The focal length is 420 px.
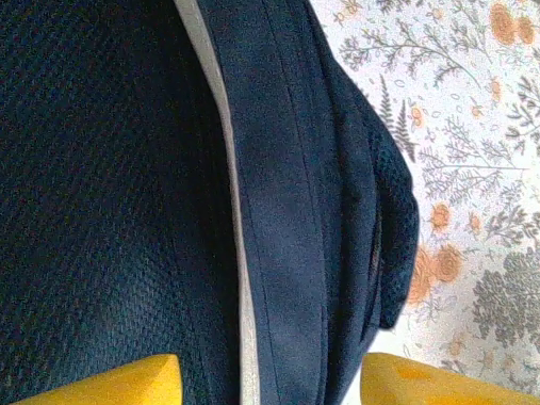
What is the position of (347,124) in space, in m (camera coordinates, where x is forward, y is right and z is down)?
(0.190, 0.035, -0.035)

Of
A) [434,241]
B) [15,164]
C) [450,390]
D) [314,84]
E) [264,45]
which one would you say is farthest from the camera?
[434,241]

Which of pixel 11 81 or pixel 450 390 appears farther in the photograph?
pixel 11 81

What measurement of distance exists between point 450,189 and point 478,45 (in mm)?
142

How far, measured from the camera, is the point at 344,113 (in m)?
0.191

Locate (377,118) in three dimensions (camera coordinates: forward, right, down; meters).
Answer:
(0.213, 0.054, -0.042)

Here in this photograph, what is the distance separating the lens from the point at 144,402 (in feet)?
0.224

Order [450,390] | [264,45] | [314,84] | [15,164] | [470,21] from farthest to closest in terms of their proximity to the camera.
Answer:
[470,21], [314,84], [264,45], [15,164], [450,390]

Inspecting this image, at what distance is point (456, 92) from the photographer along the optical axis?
0.358 m

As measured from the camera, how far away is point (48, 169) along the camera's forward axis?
101 millimetres

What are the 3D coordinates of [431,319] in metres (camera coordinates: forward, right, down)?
(0.319, 0.126, 0.091)

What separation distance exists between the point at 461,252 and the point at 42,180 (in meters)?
0.329

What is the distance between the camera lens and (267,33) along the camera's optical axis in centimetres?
14.3

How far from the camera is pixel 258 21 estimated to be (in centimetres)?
14.1

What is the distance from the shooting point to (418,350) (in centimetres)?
30.7

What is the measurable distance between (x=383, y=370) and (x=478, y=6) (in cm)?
41.0

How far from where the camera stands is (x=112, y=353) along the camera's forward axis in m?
0.107

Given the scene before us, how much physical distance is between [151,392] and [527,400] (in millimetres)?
64

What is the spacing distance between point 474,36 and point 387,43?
11.6 centimetres

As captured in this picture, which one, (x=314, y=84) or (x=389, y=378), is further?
(x=314, y=84)

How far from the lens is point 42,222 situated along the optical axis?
0.099m

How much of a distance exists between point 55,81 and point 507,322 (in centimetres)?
40.2
